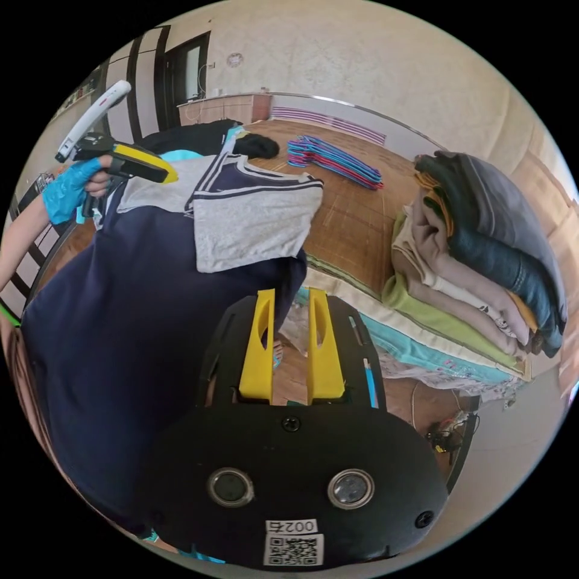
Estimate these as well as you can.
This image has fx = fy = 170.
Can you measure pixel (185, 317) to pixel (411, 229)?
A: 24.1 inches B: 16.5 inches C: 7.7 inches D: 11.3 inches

A

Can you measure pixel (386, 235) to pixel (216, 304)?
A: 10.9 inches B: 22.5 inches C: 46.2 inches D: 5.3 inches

B

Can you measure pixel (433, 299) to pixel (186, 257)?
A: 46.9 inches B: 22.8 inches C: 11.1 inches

B

